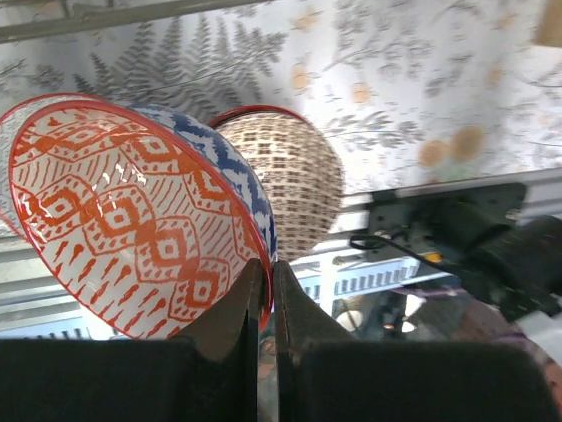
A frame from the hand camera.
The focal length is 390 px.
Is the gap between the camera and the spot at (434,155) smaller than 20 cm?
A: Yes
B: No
B
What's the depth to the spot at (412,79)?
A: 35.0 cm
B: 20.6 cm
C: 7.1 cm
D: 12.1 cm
A
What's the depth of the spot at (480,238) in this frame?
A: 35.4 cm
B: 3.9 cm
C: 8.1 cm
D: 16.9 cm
A
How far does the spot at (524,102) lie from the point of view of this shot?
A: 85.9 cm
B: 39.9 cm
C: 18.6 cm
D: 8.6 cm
B
